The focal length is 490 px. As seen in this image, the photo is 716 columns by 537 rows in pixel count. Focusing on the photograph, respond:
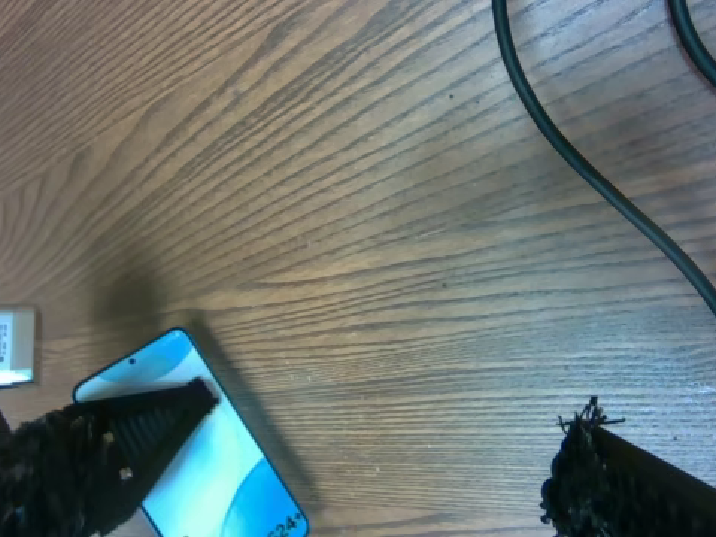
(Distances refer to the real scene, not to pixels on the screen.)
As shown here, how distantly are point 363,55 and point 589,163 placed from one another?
0.107 m

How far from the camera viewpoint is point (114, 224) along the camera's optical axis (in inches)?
12.83

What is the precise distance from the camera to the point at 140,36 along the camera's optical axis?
10.44 inches

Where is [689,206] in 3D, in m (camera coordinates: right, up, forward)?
(0.125, 0.023, 0.189)

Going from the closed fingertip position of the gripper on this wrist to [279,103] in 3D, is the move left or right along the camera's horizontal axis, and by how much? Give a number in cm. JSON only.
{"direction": "left", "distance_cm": 3.4}

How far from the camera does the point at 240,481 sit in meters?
0.289

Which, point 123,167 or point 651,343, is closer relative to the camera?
point 651,343

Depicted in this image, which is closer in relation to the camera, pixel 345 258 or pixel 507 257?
pixel 507 257

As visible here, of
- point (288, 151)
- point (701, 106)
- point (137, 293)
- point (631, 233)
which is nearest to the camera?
point (701, 106)

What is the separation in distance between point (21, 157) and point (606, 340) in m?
0.399

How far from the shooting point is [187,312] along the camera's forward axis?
12.74 inches

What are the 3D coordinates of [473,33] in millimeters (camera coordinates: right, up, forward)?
(47, 95, 198)

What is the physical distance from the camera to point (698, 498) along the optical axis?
6.7cm

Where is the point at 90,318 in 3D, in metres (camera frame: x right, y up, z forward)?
(-0.215, -0.040, 0.375)

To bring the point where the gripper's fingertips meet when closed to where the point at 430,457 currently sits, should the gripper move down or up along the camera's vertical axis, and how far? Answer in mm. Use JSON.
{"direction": "down", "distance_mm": 73}

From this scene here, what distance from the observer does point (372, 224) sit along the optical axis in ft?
0.804

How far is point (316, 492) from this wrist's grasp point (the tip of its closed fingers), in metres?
0.264

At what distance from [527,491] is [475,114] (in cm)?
19.5

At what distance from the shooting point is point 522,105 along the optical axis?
200 mm

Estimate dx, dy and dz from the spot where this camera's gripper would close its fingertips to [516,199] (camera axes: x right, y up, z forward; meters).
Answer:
(0.074, 0.064, 0.118)

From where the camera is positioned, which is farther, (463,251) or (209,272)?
(209,272)

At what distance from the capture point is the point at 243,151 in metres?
0.262

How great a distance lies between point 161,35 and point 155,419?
0.697 ft

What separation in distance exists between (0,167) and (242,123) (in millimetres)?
241

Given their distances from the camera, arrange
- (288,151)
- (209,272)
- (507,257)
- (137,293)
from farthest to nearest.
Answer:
1. (137,293)
2. (209,272)
3. (288,151)
4. (507,257)

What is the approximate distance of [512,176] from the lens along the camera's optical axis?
21.1 cm

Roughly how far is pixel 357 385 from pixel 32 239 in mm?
293
